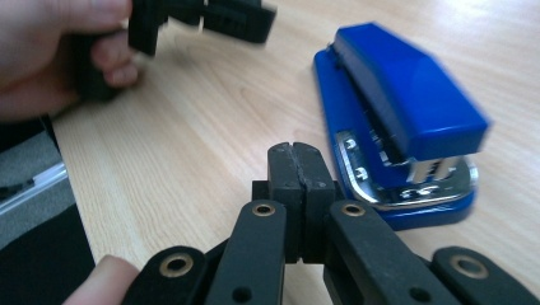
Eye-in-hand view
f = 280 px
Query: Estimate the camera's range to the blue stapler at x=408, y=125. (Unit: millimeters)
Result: 92 mm.
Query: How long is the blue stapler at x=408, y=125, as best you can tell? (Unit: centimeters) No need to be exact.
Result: 10 cm.
